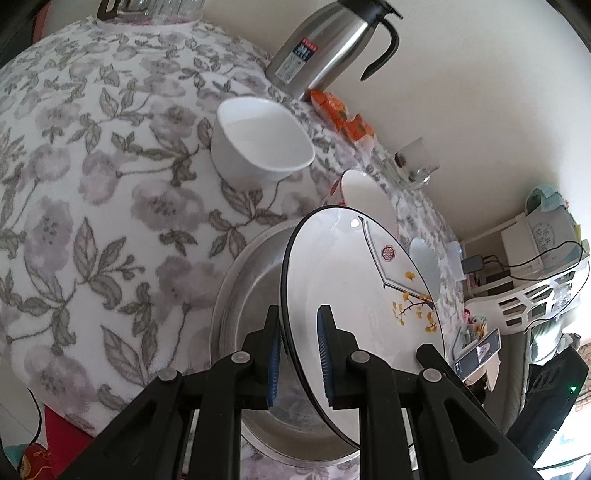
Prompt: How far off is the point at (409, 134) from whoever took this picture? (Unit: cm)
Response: 53.5 cm or so.

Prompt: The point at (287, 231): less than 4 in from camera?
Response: No

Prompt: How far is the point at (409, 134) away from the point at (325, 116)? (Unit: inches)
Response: They're about 10.8 in apart.

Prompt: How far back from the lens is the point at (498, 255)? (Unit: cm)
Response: That's 67.0 cm.

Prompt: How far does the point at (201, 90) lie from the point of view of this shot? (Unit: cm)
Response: Estimated at 28.1 cm.

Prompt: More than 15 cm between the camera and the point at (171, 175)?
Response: Yes

